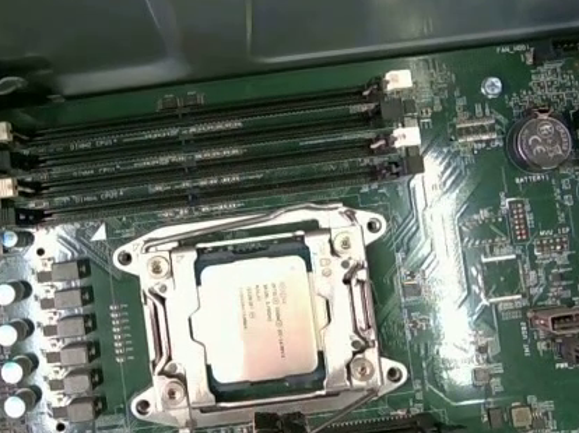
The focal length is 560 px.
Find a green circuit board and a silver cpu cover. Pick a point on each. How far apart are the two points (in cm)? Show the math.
Green circuit board: at (490, 240), depth ~ 20.7 cm
Silver cpu cover: at (258, 301), depth ~ 19.9 cm
Difference across the image ~ 9.0 cm
Depth difference = 20.7 - 19.9 = 0.8 cm
Total distance = sqrt(difference across the image**2 + depth difference**2) = sqrt(9.0**2 + 0.8**2) = 9.0 cm
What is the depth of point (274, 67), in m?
0.211
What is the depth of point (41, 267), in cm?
20.9
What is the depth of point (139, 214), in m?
0.209
